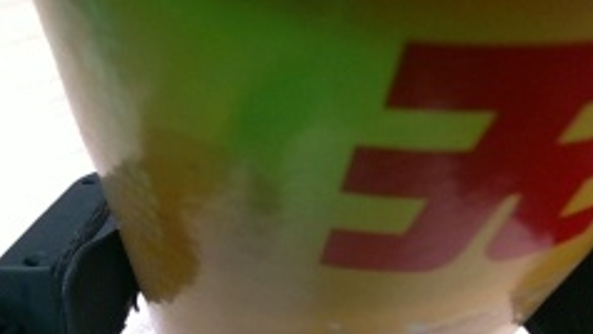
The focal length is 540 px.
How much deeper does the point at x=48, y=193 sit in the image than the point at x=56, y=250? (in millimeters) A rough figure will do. Taking the point at x=56, y=250 as the reference, the point at x=48, y=193 is farther away by 141 mm.
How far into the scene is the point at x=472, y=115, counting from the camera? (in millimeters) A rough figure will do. In camera coordinates, the point at x=472, y=115 has a depth of 38 mm.
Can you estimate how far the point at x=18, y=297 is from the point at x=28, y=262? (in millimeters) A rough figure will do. Going straight from the point at x=28, y=262 to the point at x=18, y=297 covers 5 mm.
